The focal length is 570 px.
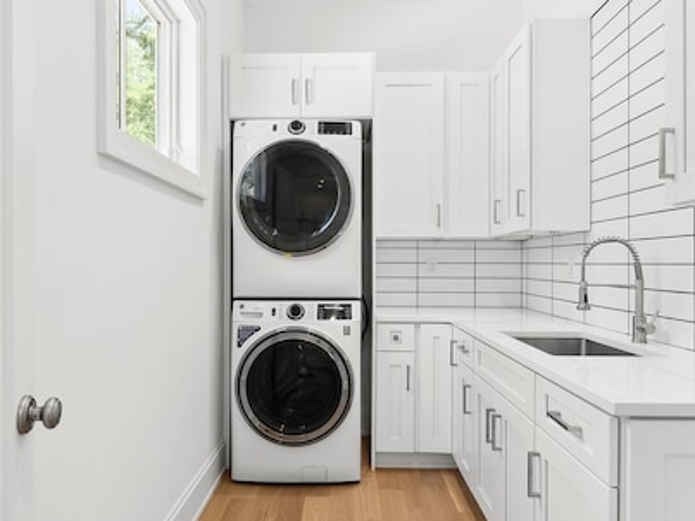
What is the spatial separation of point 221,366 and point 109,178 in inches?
63.4

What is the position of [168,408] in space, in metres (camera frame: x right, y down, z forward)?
(-0.67, 0.55, 2.11)

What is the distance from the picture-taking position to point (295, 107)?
309cm

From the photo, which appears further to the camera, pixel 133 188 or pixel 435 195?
pixel 435 195

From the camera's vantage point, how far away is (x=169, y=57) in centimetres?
256

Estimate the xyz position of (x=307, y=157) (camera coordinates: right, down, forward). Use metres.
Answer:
(-0.21, -0.53, 2.97)

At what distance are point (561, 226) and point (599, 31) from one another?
893mm

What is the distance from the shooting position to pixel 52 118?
4.13 feet

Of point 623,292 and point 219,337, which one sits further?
point 219,337

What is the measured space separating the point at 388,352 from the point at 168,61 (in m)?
1.78

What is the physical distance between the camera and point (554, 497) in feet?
5.19

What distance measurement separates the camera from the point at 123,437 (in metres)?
1.66

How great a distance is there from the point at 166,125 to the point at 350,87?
106 cm

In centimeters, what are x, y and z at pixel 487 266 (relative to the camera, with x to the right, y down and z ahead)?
(89, 4, 364)

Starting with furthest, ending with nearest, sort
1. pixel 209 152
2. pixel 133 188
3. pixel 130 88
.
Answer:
pixel 209 152
pixel 130 88
pixel 133 188

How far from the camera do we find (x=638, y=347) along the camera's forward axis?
2.02 metres

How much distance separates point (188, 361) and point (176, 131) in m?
1.03

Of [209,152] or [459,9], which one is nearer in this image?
[209,152]

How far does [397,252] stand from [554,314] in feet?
3.35

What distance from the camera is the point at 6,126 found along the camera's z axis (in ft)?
2.81

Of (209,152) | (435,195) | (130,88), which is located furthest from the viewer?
(435,195)

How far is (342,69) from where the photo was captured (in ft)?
10.2

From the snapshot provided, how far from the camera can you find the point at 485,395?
2.37 meters
